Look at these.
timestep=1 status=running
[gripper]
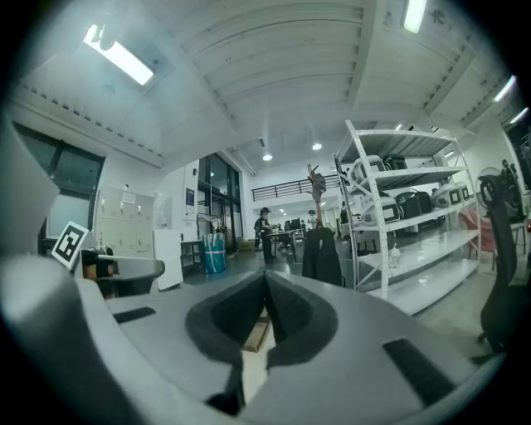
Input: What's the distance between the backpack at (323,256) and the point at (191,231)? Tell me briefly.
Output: Looks like 315 cm.
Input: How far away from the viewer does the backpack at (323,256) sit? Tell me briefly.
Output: Maybe 87 cm.
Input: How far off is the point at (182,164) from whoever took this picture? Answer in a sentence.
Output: The point at (182,164) sits about 228 cm away.
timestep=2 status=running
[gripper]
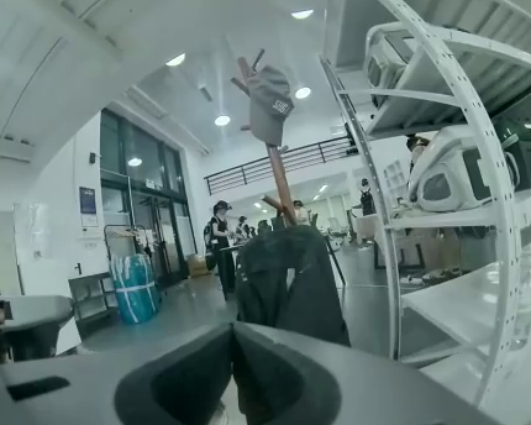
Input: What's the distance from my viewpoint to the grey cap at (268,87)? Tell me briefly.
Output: Around 47 cm.
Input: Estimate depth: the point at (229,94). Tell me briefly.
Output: Close to 453 cm.
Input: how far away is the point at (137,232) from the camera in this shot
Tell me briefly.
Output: 328 cm from the camera.
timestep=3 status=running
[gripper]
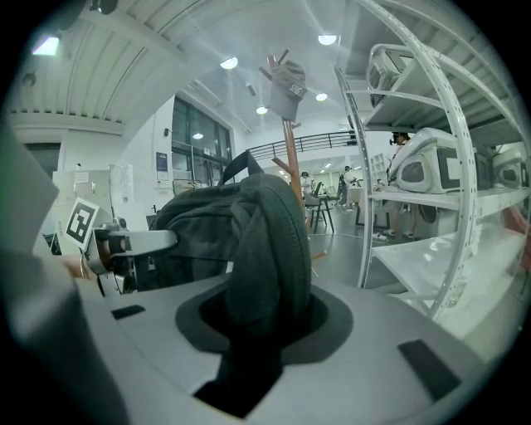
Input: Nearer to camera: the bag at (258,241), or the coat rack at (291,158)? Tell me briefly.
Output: Going with the bag.
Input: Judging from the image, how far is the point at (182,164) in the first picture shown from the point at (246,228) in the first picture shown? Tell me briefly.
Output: Around 401 cm.
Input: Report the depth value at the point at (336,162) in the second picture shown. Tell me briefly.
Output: Around 593 cm.
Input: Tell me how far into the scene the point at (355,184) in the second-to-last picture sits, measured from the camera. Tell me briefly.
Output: 568 cm, roughly.
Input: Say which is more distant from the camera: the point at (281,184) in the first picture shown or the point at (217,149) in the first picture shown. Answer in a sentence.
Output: I'd go with the point at (281,184) in the first picture shown.
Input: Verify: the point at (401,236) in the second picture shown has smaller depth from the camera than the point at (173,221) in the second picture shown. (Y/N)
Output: Y
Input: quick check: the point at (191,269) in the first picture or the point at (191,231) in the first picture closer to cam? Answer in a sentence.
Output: The point at (191,269) in the first picture is closest.
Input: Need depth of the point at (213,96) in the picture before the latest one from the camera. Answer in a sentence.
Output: I'd say 445 cm.
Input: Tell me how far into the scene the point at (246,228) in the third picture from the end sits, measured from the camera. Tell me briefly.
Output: Close to 575 cm.
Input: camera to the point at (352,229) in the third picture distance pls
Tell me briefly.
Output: Roughly 197 cm.
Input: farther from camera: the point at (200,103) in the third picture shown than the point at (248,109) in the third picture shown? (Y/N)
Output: N
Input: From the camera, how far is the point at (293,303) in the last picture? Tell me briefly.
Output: Roughly 7 cm from the viewpoint.
